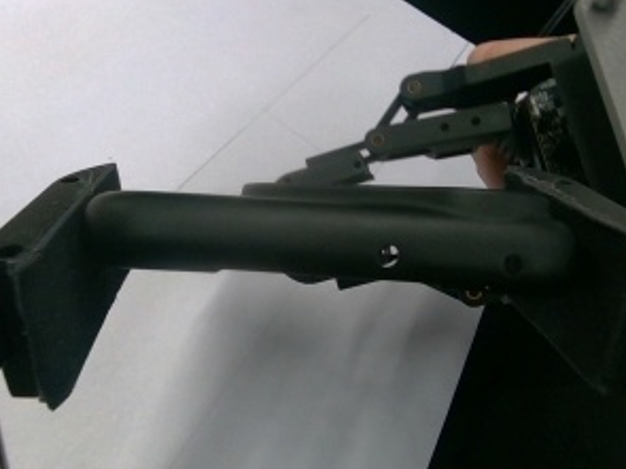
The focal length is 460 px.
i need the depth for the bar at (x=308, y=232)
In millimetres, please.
~80 mm
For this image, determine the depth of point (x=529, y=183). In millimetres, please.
~95 mm
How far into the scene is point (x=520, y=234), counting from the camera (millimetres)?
~82 mm
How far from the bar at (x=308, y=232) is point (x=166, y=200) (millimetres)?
~27 mm
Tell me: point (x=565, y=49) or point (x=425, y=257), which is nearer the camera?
point (x=425, y=257)
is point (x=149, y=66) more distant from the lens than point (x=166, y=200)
yes
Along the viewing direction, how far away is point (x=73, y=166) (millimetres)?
~257 mm
